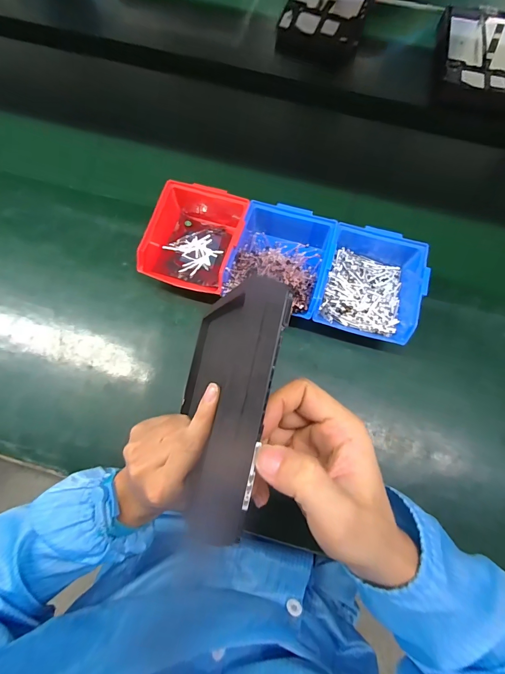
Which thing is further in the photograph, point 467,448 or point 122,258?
point 122,258

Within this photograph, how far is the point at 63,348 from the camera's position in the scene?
444 millimetres

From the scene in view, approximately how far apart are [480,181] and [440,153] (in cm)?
14.3

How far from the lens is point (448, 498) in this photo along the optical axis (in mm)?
391

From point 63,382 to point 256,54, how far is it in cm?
100.6

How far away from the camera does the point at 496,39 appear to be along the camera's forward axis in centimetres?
63.3

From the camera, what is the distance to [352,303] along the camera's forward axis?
0.441 meters

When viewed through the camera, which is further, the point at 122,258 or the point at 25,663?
the point at 122,258

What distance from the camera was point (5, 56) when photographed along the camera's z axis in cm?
90.2

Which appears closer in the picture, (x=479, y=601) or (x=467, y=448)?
(x=479, y=601)

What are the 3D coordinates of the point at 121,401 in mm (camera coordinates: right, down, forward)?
(-170, 84, 424)

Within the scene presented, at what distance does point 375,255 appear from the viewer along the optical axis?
18.79 inches

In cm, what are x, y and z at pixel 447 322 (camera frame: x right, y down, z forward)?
(27.2, -2.0, 45.6)

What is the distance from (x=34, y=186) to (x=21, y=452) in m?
0.395

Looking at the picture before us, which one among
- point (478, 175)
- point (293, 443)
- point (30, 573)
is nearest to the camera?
point (293, 443)

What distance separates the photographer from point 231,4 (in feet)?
2.661

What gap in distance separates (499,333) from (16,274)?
0.693 meters

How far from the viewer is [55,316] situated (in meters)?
0.456

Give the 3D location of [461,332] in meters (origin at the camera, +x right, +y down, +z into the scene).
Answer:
(0.292, -0.006, 0.457)

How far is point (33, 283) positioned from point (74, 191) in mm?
158

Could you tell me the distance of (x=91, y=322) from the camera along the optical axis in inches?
17.87

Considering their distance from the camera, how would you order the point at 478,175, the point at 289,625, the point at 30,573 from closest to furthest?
the point at 30,573, the point at 289,625, the point at 478,175

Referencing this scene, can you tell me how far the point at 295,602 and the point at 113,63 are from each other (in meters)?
1.375
